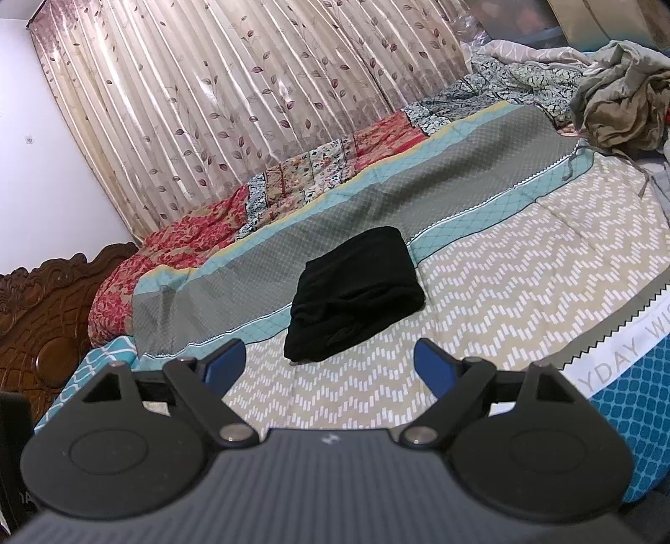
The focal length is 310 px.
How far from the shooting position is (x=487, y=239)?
1.440 feet

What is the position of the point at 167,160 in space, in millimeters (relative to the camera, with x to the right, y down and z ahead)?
(-834, -558, 1403)

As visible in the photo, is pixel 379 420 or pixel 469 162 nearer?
pixel 379 420

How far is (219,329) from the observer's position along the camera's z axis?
2.439 ft

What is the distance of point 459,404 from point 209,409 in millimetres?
59

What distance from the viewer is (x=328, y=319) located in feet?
1.48

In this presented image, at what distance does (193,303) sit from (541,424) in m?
0.93

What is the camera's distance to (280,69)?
1.21 metres

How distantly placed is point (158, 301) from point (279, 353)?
596 millimetres

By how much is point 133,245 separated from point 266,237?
3.676 feet

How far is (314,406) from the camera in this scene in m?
0.38

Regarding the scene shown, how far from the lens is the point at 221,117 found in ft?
4.28

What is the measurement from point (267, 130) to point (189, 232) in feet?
1.93

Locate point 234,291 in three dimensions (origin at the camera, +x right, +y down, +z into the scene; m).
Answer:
(-0.252, 0.062, 0.817)

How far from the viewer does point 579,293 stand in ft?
0.83

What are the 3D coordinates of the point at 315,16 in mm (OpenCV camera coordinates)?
(-56, -1147, 1077)

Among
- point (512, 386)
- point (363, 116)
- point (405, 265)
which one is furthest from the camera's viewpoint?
point (363, 116)

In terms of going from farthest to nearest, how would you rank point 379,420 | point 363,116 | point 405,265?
point 363,116 > point 405,265 > point 379,420

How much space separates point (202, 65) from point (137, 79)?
1.286 feet

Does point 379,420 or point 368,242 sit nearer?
point 379,420

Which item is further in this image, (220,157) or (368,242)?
(220,157)

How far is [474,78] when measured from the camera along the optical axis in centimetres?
96.5

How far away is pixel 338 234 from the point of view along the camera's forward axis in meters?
0.74
